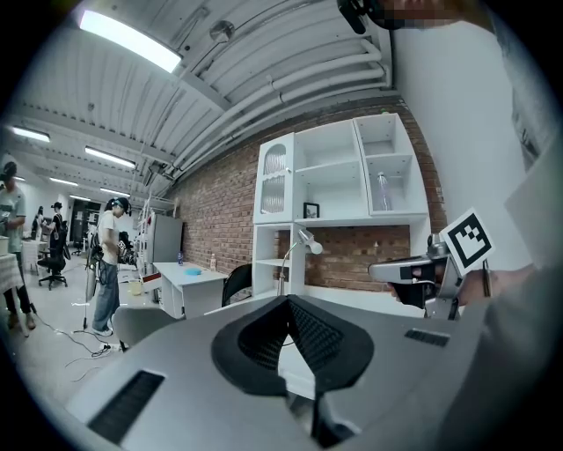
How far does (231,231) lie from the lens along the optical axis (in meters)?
1.422

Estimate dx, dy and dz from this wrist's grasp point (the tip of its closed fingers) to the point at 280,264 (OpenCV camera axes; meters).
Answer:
(-0.022, 0.169, 0.652)

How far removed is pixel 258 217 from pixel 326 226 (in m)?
0.463

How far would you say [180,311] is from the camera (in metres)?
0.977

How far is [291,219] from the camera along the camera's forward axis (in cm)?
73.8

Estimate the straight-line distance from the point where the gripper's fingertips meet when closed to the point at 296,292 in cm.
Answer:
74.6

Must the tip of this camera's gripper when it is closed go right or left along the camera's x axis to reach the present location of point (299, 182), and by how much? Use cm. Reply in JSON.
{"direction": "right", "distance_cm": 10.4}

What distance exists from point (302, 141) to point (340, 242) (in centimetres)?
78.1

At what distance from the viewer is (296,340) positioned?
0.285 ft

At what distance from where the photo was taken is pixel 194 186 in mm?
2090

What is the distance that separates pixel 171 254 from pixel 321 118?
280.1 centimetres

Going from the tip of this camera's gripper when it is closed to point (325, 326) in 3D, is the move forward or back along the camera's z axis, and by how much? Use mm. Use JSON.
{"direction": "back", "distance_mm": 46}

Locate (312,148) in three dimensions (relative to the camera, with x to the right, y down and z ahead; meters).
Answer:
(0.232, -0.604, 0.923)

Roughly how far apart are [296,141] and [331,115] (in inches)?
25.09

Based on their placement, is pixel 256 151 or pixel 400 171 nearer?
pixel 400 171

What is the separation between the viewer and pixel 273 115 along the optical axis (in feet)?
3.996

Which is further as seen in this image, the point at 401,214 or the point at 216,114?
the point at 216,114

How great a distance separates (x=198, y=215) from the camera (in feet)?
6.091

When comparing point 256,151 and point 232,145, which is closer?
point 256,151

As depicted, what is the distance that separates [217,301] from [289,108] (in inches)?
83.85

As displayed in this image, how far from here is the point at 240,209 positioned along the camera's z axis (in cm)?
139.5

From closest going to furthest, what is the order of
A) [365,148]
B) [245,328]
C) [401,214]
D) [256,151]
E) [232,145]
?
1. [245,328]
2. [401,214]
3. [365,148]
4. [256,151]
5. [232,145]

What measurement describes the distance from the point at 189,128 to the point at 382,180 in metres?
2.602

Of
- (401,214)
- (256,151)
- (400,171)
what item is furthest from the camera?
(256,151)

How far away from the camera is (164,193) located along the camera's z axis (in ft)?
10.374

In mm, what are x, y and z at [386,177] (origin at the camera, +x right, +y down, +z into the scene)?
(665, -316, 694)

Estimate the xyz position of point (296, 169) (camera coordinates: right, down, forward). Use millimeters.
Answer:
(93, -370, 814)
